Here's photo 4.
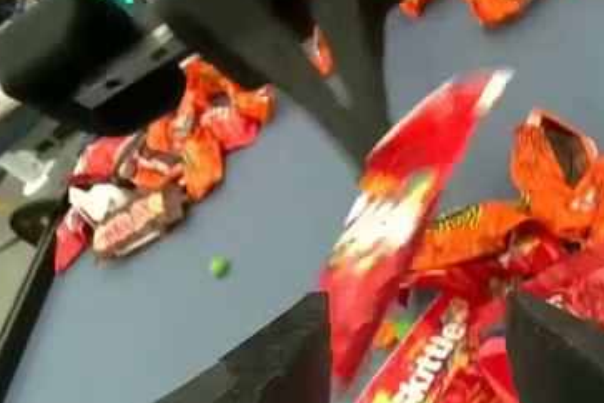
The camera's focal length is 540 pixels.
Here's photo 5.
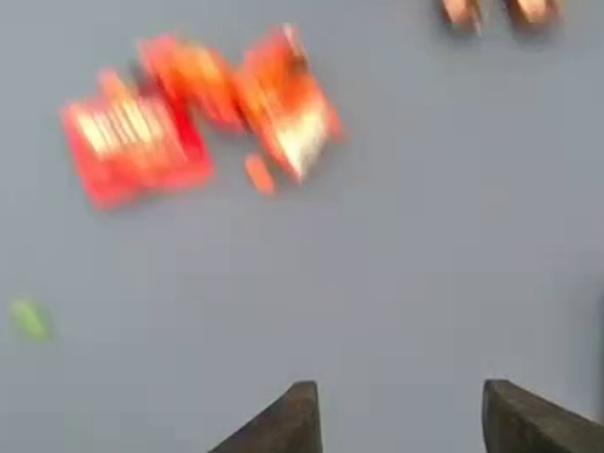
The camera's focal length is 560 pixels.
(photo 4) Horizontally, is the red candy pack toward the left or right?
Right
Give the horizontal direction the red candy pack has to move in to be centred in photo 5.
Right
